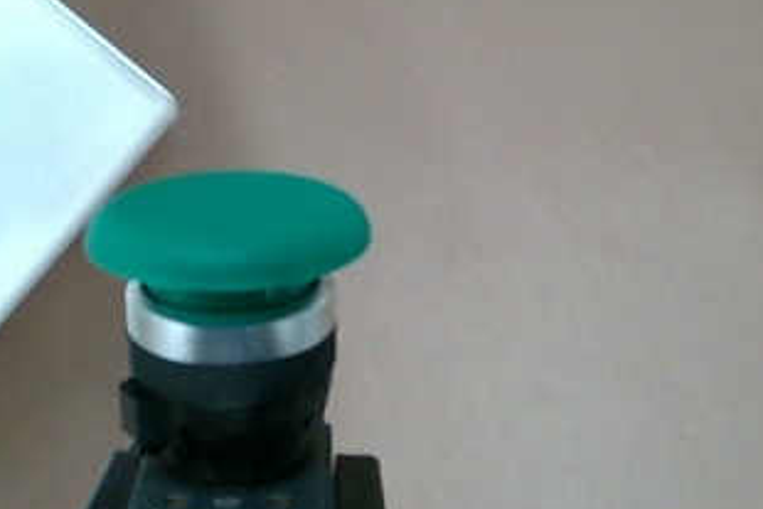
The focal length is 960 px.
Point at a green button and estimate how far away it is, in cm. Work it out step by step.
Position in the image: (220, 244)
Edge pixels: (84, 245), (367, 245)
Size in the image = 367 - 84 = 283 px
Real size ~ 3.7 cm
Distance from the camera = focal length * real size / size in the image = 960 * 3.7 / 283 = 12.6 cm
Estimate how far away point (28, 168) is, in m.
0.345
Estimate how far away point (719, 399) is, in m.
0.400
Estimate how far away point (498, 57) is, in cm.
40.8
